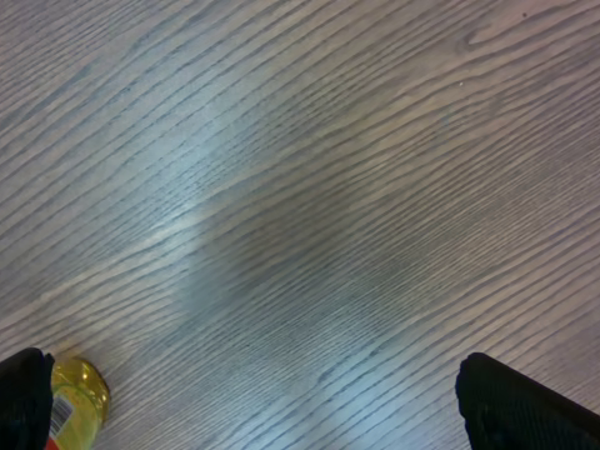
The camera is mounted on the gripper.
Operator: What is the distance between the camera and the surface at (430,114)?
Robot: About 306 millimetres.
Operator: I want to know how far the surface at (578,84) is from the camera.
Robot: About 319 millimetres.
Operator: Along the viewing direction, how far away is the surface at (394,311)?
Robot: About 322 millimetres.
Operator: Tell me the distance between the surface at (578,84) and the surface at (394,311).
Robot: About 219 millimetres.
